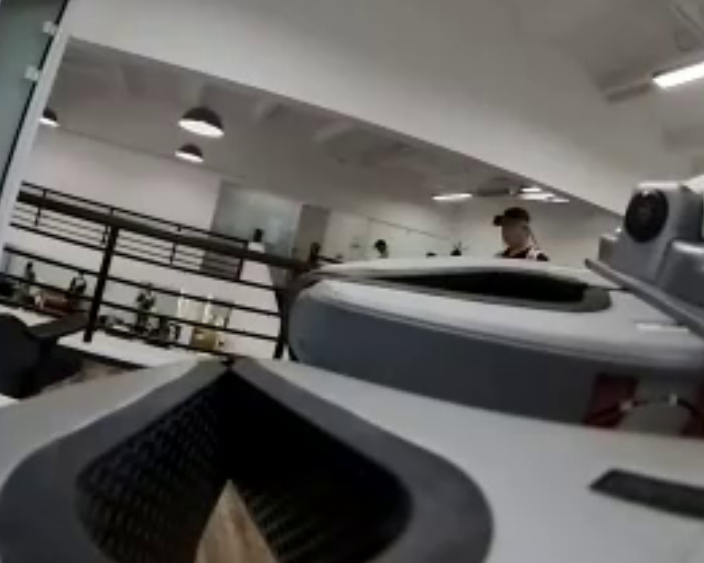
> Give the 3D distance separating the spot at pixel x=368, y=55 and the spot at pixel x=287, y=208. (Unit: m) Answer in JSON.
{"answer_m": 2.03}
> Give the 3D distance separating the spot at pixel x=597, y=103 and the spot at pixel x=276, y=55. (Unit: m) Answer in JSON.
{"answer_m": 3.88}
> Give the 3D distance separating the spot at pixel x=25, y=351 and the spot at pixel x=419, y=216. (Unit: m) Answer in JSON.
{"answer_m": 4.74}
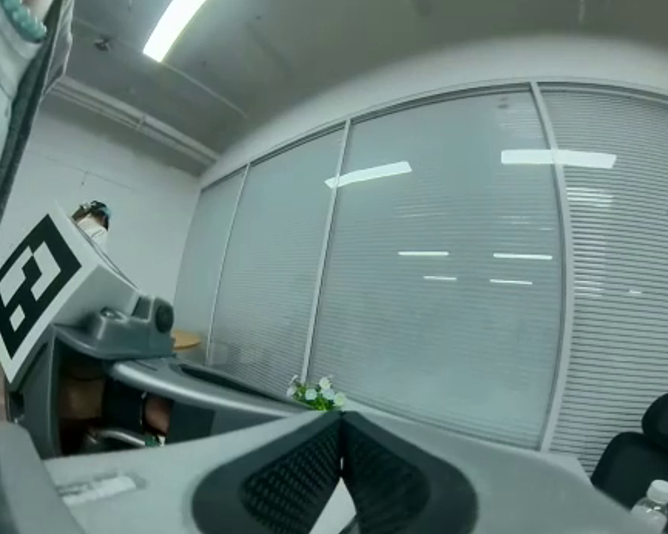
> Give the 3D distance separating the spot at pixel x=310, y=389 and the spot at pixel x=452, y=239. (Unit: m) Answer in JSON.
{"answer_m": 0.80}
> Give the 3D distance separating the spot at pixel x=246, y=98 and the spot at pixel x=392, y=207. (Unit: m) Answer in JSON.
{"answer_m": 2.54}
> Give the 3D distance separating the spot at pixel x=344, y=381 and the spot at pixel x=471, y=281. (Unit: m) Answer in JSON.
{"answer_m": 0.73}
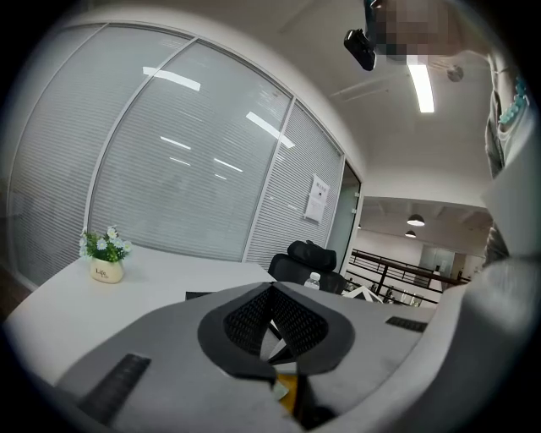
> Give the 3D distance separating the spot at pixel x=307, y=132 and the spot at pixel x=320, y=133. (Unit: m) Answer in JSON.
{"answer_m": 0.28}
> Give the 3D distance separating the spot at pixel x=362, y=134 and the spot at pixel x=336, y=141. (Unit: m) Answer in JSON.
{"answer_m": 1.30}
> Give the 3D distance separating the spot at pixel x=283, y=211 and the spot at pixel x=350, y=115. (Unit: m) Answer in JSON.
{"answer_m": 2.24}
